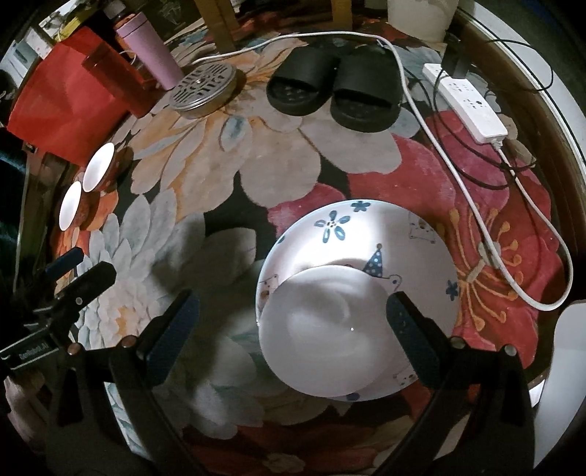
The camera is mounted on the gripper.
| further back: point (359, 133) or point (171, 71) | point (171, 71) |
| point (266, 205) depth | 27.6cm |
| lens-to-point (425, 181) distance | 24.7cm |
